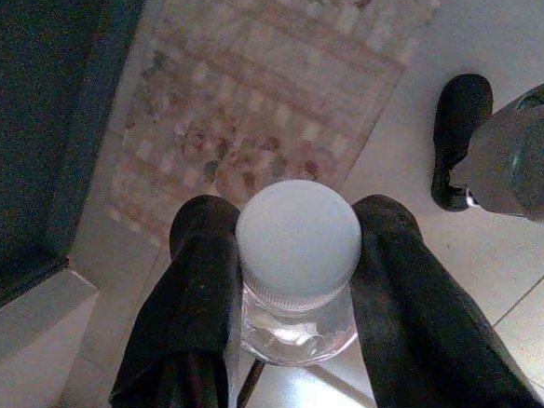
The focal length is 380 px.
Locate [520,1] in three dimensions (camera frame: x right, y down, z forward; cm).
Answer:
(32.7, -26.7, 49.7)

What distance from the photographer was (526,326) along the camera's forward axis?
622mm

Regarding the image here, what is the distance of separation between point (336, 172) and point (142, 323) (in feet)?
1.918

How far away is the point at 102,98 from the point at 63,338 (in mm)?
533

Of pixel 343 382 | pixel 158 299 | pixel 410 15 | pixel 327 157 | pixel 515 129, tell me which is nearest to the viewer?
pixel 158 299

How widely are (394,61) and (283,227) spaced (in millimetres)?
551

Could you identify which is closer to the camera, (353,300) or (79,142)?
(353,300)

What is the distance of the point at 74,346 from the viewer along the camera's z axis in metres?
0.894

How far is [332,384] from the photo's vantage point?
2.488 feet

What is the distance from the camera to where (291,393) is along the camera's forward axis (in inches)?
31.33

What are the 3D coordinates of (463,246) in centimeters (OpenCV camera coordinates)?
(30.5, 6.7, 60.8)

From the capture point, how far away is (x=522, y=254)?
23.21 inches

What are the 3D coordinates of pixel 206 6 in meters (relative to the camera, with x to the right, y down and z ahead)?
(-0.105, -0.318, 0.600)

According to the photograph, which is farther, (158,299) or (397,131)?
(397,131)

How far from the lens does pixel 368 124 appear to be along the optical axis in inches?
23.35

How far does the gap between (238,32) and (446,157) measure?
14.84 inches

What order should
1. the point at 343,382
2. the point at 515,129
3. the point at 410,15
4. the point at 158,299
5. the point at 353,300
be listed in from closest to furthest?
the point at 158,299
the point at 353,300
the point at 515,129
the point at 410,15
the point at 343,382

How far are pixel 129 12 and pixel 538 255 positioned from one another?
29.69 inches

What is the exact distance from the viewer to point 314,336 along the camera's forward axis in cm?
10.4

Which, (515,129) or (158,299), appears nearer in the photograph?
(158,299)

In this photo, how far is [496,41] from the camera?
51.8cm

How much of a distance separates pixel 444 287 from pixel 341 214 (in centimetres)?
2.7

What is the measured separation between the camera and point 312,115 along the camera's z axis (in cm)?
61.0
